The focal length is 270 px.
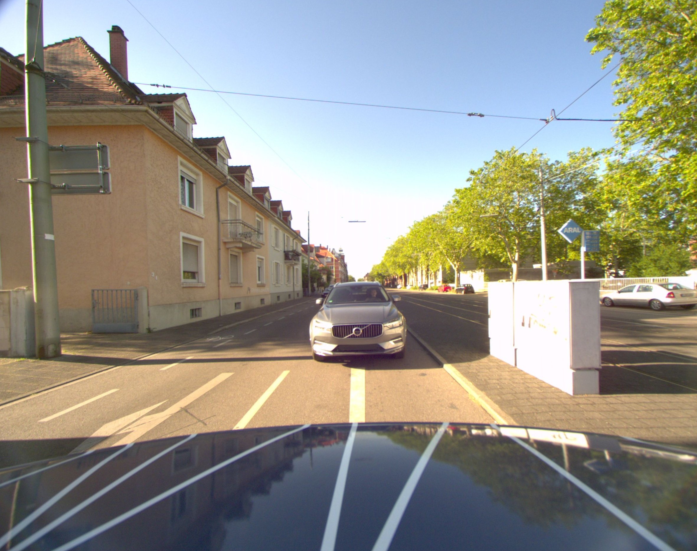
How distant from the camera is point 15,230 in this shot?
31.5 feet

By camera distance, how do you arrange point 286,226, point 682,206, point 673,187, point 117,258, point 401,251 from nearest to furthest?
point 117,258, point 673,187, point 682,206, point 286,226, point 401,251

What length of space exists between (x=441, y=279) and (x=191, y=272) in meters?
63.7

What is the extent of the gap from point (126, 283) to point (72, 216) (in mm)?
2885

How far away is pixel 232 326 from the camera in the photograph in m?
11.5

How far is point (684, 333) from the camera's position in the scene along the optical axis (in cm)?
713

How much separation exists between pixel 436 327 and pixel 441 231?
35.2 m

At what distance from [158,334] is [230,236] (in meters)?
7.80

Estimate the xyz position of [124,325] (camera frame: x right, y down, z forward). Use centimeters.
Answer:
(-757, 172, 926)

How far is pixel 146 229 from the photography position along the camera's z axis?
31.5 feet

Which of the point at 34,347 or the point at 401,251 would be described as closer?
the point at 34,347

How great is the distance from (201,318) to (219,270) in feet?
9.01

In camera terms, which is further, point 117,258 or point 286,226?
point 286,226

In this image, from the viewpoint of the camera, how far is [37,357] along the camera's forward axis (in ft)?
19.3

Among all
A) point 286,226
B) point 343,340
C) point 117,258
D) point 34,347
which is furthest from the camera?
point 286,226

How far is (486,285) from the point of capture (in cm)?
4037

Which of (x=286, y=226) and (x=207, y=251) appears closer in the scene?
(x=207, y=251)

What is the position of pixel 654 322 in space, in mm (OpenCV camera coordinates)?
(11323, 1719, 9535)

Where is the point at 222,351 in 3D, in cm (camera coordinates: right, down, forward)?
(-345, 211, 743)

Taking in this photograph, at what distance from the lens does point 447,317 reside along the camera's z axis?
11.9 meters

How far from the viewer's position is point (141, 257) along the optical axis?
373 inches

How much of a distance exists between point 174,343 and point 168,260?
3.68m

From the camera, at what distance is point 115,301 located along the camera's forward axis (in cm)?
929
